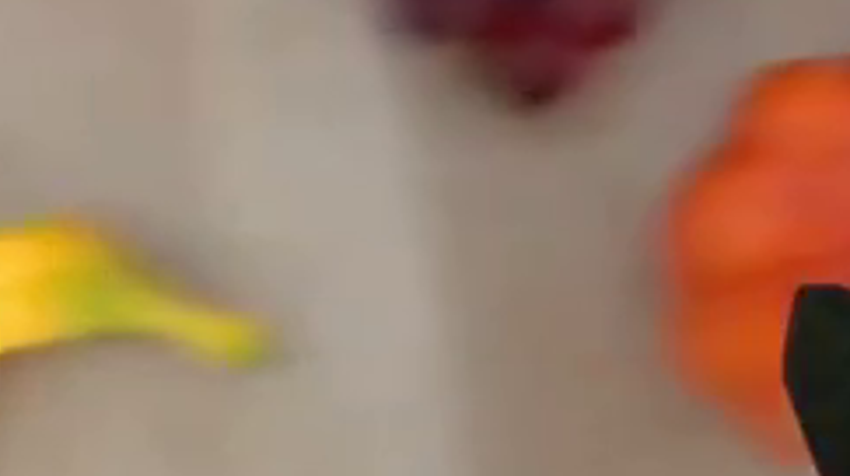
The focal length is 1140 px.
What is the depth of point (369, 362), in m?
0.26
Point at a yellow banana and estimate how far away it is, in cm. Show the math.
Pixel: (71, 295)
Edges: (6, 233), (8, 352)
Apparent size = sqrt((8 - 6)^2 + (352 - 233)^2) = 119 px
Actual size: about 2.6 cm
Depth = focal length * actual size / apparent size = 1140 * 2.6 / 119 = 24.9 cm
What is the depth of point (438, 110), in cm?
26.4
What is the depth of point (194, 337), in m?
0.25
